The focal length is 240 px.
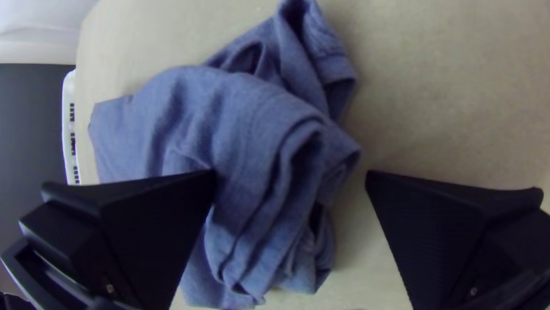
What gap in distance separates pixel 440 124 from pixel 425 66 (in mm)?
29

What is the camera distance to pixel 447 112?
0.293 feet

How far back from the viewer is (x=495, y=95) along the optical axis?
0.073 metres

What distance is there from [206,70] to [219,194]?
5.5 cm

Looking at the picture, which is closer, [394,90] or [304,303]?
[394,90]

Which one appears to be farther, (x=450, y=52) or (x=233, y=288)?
(x=233, y=288)

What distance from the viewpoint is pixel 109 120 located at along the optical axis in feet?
0.542

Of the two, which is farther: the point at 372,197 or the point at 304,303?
the point at 304,303

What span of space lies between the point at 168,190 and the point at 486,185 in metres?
0.139

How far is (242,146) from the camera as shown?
0.294 feet

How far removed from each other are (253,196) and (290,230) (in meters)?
0.021

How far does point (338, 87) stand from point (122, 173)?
0.170 m

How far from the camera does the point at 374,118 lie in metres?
0.109

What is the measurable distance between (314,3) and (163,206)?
96 millimetres

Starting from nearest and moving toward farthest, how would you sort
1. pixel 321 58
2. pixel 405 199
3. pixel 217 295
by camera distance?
pixel 405 199, pixel 321 58, pixel 217 295

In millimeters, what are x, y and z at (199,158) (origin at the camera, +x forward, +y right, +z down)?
(101, -33, 2)

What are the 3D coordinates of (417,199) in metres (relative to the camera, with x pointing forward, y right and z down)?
(0.065, 0.045, 0.016)

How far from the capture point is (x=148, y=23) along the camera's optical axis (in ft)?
0.665

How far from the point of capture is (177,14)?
0.174 metres

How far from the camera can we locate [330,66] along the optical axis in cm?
9.4

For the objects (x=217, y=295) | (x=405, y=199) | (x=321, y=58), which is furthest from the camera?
(x=217, y=295)

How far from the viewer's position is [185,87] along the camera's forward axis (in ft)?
0.353

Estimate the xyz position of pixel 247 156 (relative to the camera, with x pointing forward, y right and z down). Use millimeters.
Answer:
(89, -10, 0)
